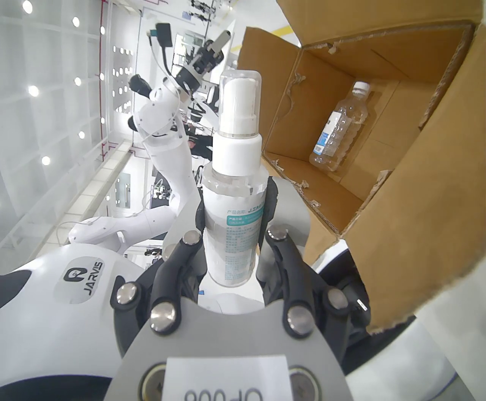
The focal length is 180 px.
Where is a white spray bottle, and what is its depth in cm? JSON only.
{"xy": [235, 180], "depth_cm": 9.8}
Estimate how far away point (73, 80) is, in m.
4.762
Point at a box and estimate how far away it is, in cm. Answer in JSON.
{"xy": [405, 198], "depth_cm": 13.2}
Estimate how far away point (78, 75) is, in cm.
487.7
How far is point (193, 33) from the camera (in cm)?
589.4
